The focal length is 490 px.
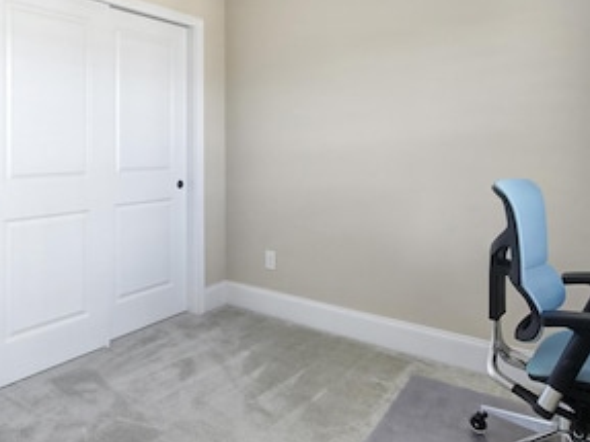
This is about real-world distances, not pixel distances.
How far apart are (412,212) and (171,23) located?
206 cm

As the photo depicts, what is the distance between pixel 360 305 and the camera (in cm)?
331

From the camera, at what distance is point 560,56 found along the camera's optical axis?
98.9 inches

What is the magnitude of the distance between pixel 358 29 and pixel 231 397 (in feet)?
7.45

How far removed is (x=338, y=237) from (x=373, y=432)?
1.31 m

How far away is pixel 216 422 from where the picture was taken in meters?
2.32

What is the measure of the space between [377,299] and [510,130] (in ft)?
4.19

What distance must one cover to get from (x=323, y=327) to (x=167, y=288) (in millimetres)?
1116

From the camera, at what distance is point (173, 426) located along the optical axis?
2268 mm

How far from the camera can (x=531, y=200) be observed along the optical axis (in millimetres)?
2040

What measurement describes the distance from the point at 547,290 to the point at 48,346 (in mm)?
2440

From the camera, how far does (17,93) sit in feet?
7.65

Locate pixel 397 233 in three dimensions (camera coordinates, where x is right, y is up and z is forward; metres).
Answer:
(0.60, -0.05, 3.11)

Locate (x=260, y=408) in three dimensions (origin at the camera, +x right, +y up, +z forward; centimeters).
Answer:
(-19, -87, 246)

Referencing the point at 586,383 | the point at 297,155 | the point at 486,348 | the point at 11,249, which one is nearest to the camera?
the point at 586,383

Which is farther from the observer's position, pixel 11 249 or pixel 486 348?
pixel 486 348

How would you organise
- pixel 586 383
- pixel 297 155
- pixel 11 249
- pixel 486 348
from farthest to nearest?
pixel 297 155 → pixel 486 348 → pixel 11 249 → pixel 586 383

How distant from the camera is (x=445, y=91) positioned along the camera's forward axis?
9.28 feet

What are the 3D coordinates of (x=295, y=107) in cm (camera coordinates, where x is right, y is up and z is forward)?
(-2, 81, 338)

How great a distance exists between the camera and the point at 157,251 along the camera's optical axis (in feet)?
11.1

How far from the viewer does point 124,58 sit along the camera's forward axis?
2.92 metres

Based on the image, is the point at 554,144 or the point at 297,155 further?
the point at 297,155
